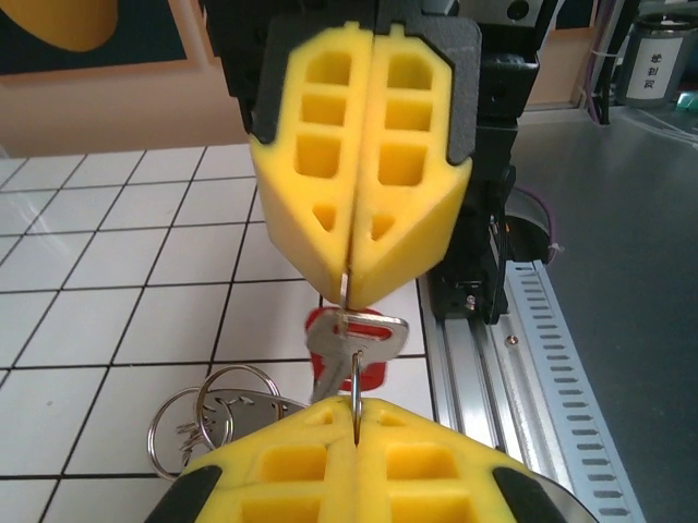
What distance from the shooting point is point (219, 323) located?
43.3 centimetres

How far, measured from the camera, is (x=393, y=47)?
0.103 metres

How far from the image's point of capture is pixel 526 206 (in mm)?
513

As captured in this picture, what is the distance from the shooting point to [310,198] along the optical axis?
93 mm

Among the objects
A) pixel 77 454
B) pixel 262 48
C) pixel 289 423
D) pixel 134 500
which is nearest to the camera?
pixel 289 423

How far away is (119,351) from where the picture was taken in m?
0.418

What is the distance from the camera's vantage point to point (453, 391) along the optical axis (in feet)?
1.192

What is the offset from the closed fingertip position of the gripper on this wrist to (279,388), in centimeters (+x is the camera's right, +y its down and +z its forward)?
(-6.0, 7.5, 28.4)

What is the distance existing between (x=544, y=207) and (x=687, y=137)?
0.905ft

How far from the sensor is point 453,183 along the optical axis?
94mm

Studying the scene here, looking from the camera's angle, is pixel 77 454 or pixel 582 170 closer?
pixel 77 454

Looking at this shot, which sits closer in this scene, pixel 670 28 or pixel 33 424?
pixel 33 424

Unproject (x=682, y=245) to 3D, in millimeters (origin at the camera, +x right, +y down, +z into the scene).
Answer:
(357, -19, 454)

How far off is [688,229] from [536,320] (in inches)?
8.98

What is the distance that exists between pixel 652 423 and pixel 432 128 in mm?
355

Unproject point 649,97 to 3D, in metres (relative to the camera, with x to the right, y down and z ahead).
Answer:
(0.439, -0.242, 0.620)

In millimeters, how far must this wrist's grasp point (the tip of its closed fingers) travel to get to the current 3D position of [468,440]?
29

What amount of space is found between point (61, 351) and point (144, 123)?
17.31 inches

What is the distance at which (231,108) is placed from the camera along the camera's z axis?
2.295 ft

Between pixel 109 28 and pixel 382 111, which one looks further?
pixel 109 28

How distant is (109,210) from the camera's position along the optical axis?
1.904ft

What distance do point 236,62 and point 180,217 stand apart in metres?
0.456

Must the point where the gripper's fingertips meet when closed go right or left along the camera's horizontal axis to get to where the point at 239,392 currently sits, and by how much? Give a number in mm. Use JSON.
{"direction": "left", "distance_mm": 93}

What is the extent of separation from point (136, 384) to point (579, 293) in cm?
43.0

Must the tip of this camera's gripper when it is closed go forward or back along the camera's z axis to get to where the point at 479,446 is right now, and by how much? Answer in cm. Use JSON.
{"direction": "back", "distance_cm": 2.3}

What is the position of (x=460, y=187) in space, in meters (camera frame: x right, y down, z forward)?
(0.025, -0.017, 0.096)

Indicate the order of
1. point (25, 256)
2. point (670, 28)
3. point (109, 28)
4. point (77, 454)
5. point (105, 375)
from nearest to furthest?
point (77, 454) < point (105, 375) < point (25, 256) < point (670, 28) < point (109, 28)
